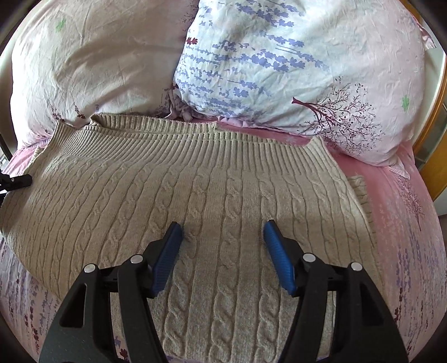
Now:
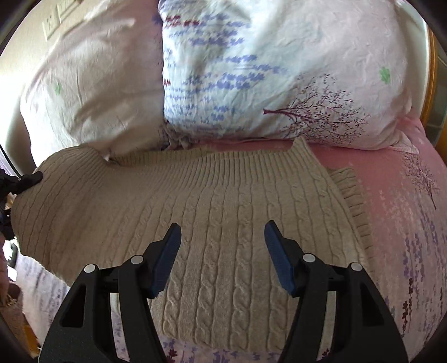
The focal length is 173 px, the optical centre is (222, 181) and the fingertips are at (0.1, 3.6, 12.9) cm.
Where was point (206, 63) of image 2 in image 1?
[247, 33]
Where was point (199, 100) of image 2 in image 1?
[225, 68]
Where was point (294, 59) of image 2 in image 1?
[338, 60]
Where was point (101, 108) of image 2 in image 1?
[103, 53]
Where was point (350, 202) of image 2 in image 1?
[365, 209]
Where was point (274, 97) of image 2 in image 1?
[308, 89]
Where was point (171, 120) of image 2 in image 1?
[182, 84]
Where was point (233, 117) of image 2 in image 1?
[258, 97]
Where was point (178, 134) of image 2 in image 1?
[183, 103]
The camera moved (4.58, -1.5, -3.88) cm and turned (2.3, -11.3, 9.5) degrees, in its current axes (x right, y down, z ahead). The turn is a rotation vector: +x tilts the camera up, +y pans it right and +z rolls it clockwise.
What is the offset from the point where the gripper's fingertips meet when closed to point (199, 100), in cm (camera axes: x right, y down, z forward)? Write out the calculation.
Match in image 1: (225, 68)
Lens distortion: large, but it has little effect on this depth
Without the rotation = (225, 68) rotated by (-2.3, 11.3, -9.5) degrees = (241, 75)
Parallax in x = 241 − 199 = 42 px
Pixels from centre = 241 − 222 = 19 px
Depth = (focal length × move right − pixels from centre × move ahead) ÷ parallax = (173 × 4.58 − 19 × (-3.88)) ÷ 42 = (792.34 − (-73.72)) ÷ 42 = 866.06 ÷ 42 = 20.6 cm
Right of the camera ≈ -3.1 cm
Down from the camera ≈ -10.6 cm
Offset = (right, down, depth) − fingertips = (-3.1, -10.6, 20.6) − (0.1, 3.6, 12.9) = (-3.2, -14.2, 7.7) cm
Between the fingers? no
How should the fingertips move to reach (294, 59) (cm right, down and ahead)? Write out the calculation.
Match in image 1: (338, 60)
Lens distortion: too large to triangulate
Estimated depth ≈ 14.0 cm
Right of the camera ≈ 7.8 cm
Down from the camera ≈ -13.2 cm
Offset = (right, down, depth) − fingertips = (7.8, -13.2, 14.0) − (0.1, 3.6, 12.9) = (7.7, -16.8, 1.1) cm
Between the fingers? no
